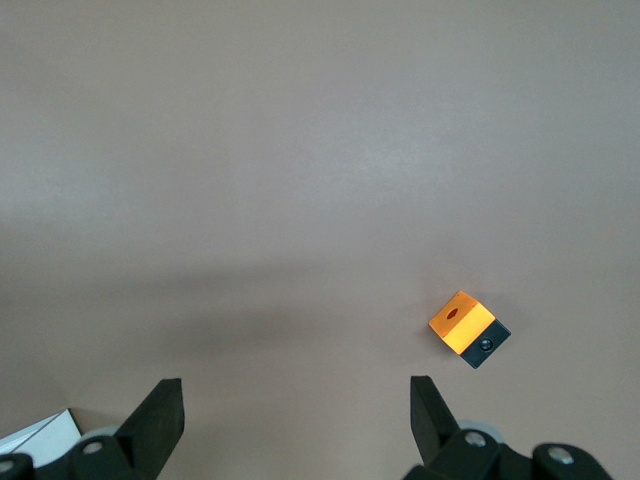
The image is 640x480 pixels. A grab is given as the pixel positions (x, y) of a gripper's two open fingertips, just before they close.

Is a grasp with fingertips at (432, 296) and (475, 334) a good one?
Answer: No

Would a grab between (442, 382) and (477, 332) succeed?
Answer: No

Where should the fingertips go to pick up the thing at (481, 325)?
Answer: [[446, 350], [491, 307]]

